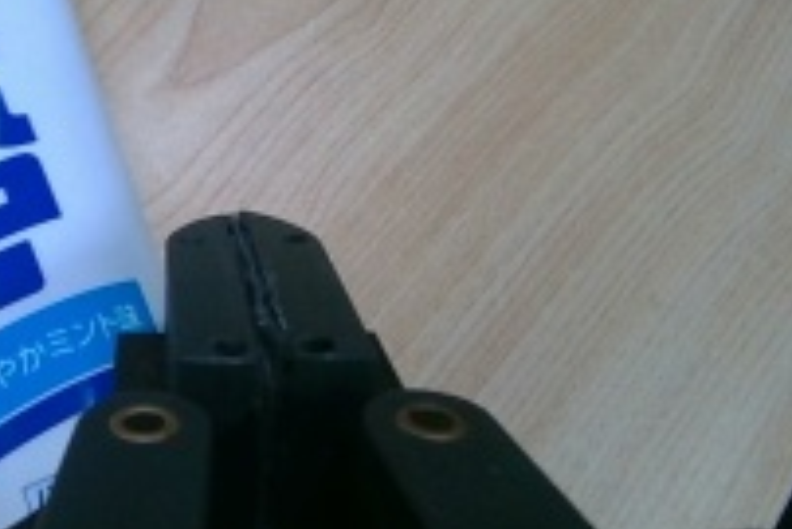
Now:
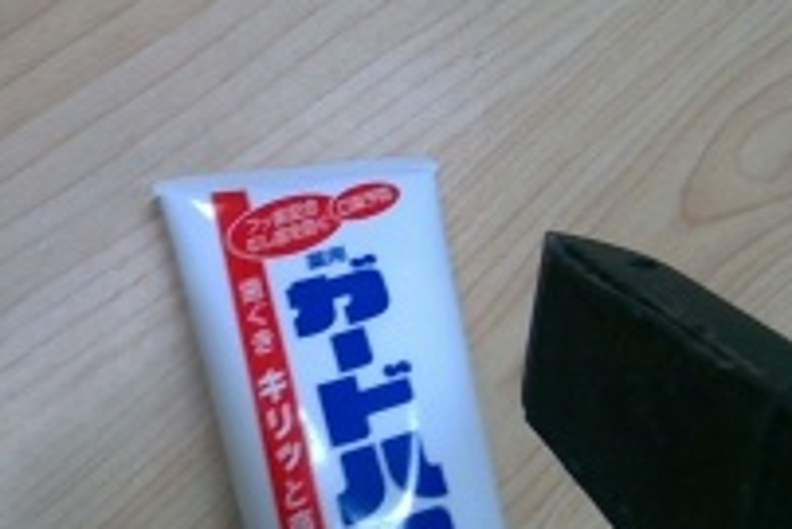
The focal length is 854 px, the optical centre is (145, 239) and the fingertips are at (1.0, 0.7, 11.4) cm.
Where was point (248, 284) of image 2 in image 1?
out of view
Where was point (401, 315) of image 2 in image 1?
out of view
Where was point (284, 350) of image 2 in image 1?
out of view
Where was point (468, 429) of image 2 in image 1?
[69, 79]
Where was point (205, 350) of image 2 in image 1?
out of view
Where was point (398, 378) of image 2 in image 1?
out of view
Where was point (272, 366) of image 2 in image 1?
out of view
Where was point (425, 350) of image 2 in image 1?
[12, 15]
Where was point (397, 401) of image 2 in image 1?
out of view
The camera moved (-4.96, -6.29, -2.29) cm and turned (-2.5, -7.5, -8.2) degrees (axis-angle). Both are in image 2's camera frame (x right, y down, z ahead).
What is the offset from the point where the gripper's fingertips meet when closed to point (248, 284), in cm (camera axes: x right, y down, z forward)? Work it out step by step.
Match in image 1: out of view, so can't triangulate
Depth by eye: about 16.3 cm
Right of the camera = (x - centre x) * depth / focal length = (248 - 145) * 16.3 / 854 = 2.0 cm
Down from the camera = (y - centre y) * depth / focal length = (284 - 239) * 16.3 / 854 = 0.9 cm
Offset = (right, down, depth) - fingertips = (2.0, 0.9, 16.3) - (1.0, 0.7, 11.4) = (1.0, 0.2, 4.9) cm
Between the fingers? no
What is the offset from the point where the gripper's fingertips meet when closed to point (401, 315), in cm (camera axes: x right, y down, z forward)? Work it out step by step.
Match in image 1: out of view, so can't triangulate
Depth by eye: about 16.1 cm
Right of the camera = (x - centre x) * depth / focal length = (401 - 145) * 16.1 / 854 = 4.8 cm
Down from the camera = (y - centre y) * depth / focal length = (315 - 239) * 16.1 / 854 = 1.4 cm
Offset = (right, down, depth) - fingertips = (4.8, 1.4, 16.1) - (1.0, 0.7, 11.4) = (3.8, 0.7, 4.7) cm
Between the fingers? no
